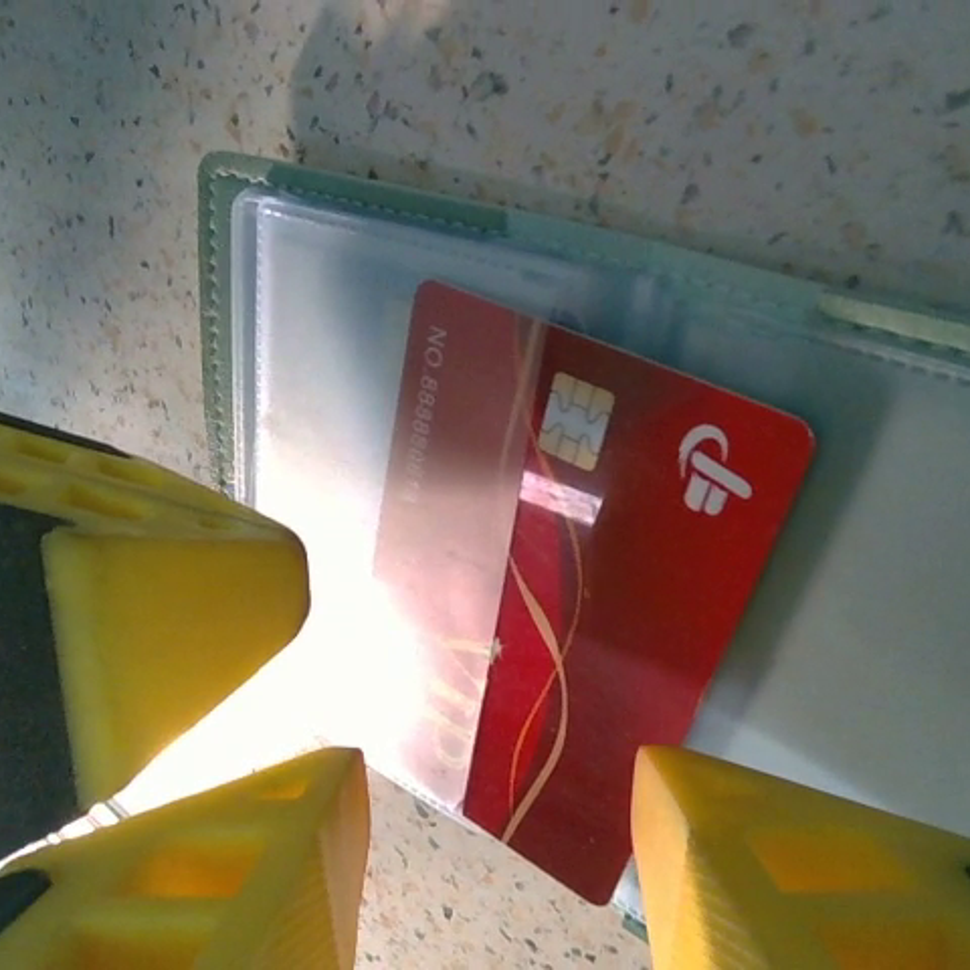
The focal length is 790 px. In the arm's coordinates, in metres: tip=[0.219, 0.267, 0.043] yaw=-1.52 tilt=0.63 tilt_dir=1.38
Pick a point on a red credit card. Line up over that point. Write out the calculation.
Red credit card: at (649, 605)
Spot straight below the gripper: (594, 697)
Offset right in the image: about 0.008 m
Offset up in the image: about 0.017 m
Image right, in the arm's axes = (cos(yaw), sin(yaw)) = (cos(-1.52), sin(-1.52)) = (0.051, -0.999)
Image up, in the arm's axes = (-sin(yaw), cos(yaw)) = (0.999, 0.051)
Move = offset right * image right + offset up * image up = 0.008 * (0.051, -0.999) + 0.017 * (0.999, 0.051) = (0.017, -0.007) m
Goal = tip + move = (0.219, 0.267) + (0.017, -0.007) = (0.236, 0.260) m
Distance to move = sqrt(0.017^2 + (-0.007)^2) = 0.018 m
Lined up before the move (within 0.02 m)? 0.018 < 0.02, so yes
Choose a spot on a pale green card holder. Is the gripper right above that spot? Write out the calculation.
Pale green card holder: at (362, 190)
Spot straight below the gripper: (594, 697)
Offset right in the image: about -0.046 m
Offset up in the image: about 0.068 m
Image right, in the arm's axes = (cos(yaw), sin(yaw)) = (cos(-1.52), sin(-1.52)) = (0.051, -0.999)
Image up, in the arm's axes = (-sin(yaw), cos(yaw)) = (0.999, 0.051)
Move = offset right * image right + offset up * image up = -0.046 * (0.051, -0.999) + 0.068 * (0.999, 0.051) = (0.066, 0.049) m
Goal = tip + move = (0.219, 0.267) + (0.066, 0.049) = (0.285, 0.316) m
Distance to move = sqrt(0.066^2 + 0.049^2) = 0.082 m
Lined up (within 0.02 m)? 0.082 >= 0.02, so no
